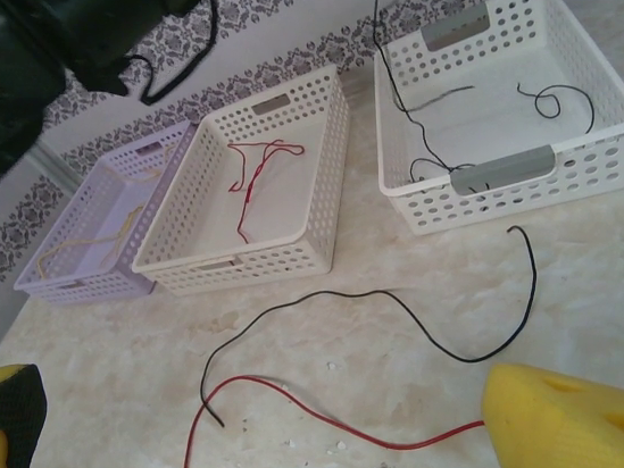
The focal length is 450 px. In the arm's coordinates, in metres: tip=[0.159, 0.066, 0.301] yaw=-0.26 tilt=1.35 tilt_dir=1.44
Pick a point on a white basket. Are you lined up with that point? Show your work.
White basket: at (537, 161)
Spot straight below the gripper: below the picture
Offset right in the picture ~ 0.139 m
Offset up in the picture ~ 0.255 m
Picture right, in the arm's axes = (cos(yaw), sin(yaw)) = (cos(-0.26), sin(-0.26)) = (0.966, -0.257)
Picture up, in the arm's axes = (-sin(yaw), cos(yaw)) = (0.257, 0.966)
Move = offset right * picture right + offset up * picture up = 0.139 * (0.966, -0.257) + 0.255 * (0.257, 0.966) = (0.200, 0.211) m
New position = tip + move = (0.159, 0.066) + (0.200, 0.211) = (0.359, 0.277) m
Length of the move = sqrt(0.200**2 + 0.211**2) = 0.291 m
Lined up (within 0.02 m)? 0.291 >= 0.02, so no
